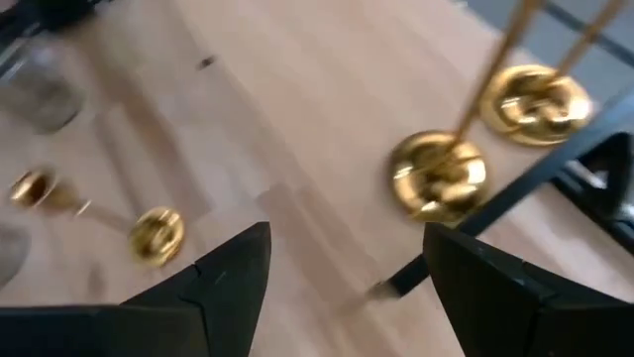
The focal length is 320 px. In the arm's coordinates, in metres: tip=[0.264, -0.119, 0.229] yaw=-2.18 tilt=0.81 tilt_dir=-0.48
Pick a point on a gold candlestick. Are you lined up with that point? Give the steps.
Gold candlestick: pixel (43, 192)
Where the gripper would land, going straight down: (367, 301)
Offset right in the image ~ -0.237 m
Offset up in the image ~ 0.062 m
Image right, in the arm's axes = (cos(yaw), sin(yaw)) = (cos(-2.18), sin(-2.18)) = (-0.572, -0.820)
Image up, in the arm's axes = (-sin(yaw), cos(yaw)) = (0.820, -0.572)
Move = offset right * image right + offset up * image up = -0.237 * (-0.572, -0.820) + 0.062 * (0.820, -0.572) = (0.186, 0.159) m
New position = tip + move = (0.264, -0.119) + (0.186, 0.159) = (0.450, 0.040) m
Distance to move = sqrt(0.186**2 + 0.159**2) = 0.245 m
Lined up (within 0.02 m)? 0.245 >= 0.02, so no
